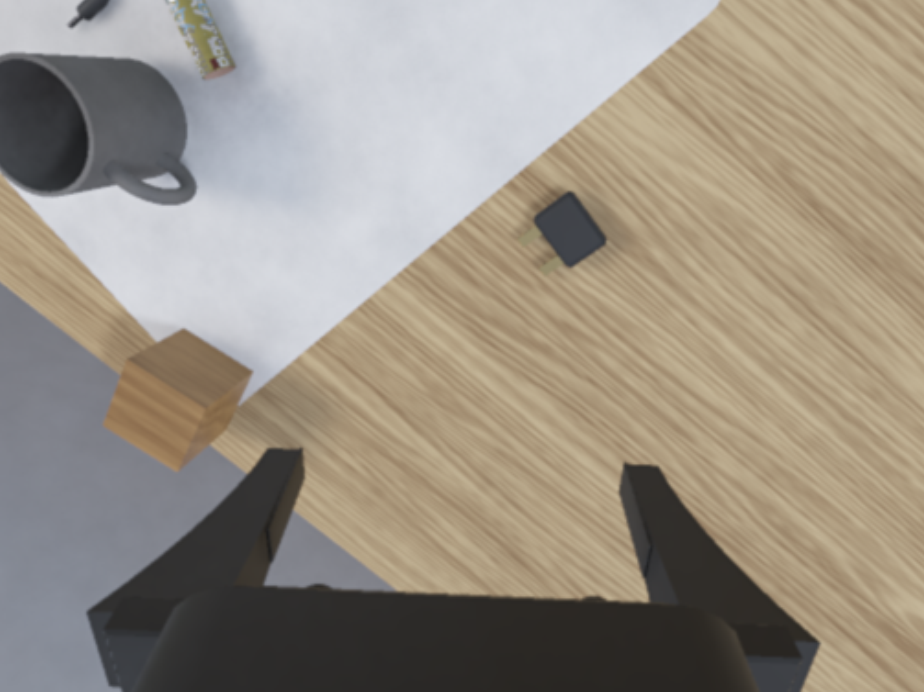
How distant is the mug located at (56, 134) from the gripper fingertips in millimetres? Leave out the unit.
408
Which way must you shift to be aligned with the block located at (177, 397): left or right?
left
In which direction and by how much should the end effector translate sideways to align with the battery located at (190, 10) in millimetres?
left by 165
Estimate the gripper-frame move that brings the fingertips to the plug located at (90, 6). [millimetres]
left by 235 / up by 86 / forward by 335
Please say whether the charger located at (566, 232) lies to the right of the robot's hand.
yes
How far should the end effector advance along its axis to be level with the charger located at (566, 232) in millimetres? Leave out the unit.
261
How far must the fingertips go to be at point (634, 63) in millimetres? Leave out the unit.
296
